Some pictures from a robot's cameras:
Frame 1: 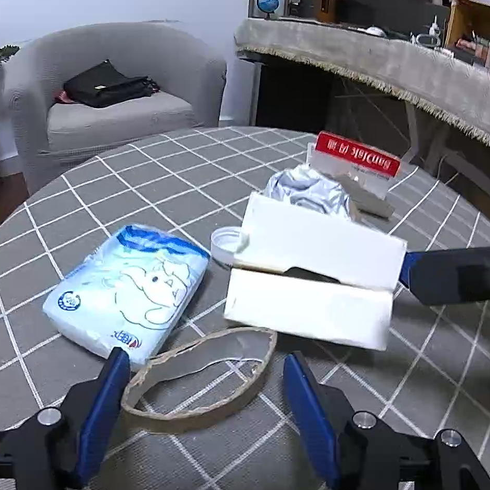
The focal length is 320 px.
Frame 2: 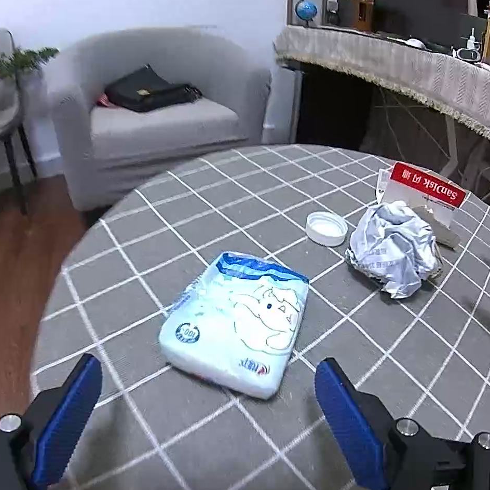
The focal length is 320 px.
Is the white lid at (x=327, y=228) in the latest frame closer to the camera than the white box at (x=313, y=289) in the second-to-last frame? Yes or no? no
